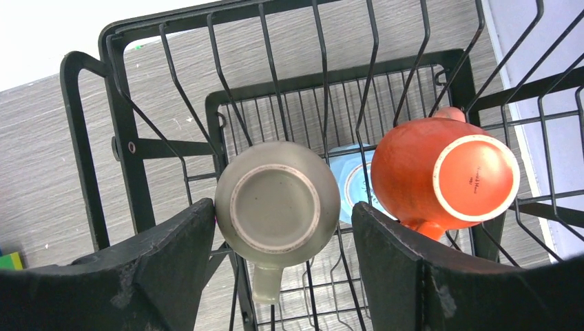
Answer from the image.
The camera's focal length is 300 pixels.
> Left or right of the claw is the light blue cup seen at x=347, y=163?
right
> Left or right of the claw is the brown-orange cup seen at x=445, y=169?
right
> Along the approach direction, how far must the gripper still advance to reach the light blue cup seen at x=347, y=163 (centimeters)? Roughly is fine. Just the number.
8
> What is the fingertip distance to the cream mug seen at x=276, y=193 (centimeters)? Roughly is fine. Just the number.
2
